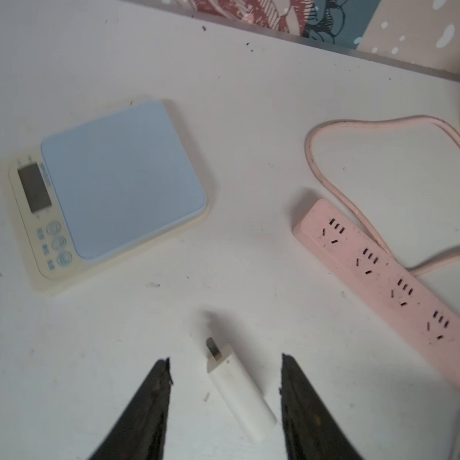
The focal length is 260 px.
Prompt: With x growing to the right, is centre_x minus the pink power strip @ (433, 329)'s x less than zero?
[A] no
[B] yes
Response: B

Prompt: Dragging the pink power strip @ (433, 329) to the right in the image: toward the centre or away from the centre?
[A] toward the centre
[B] away from the centre
Response: B

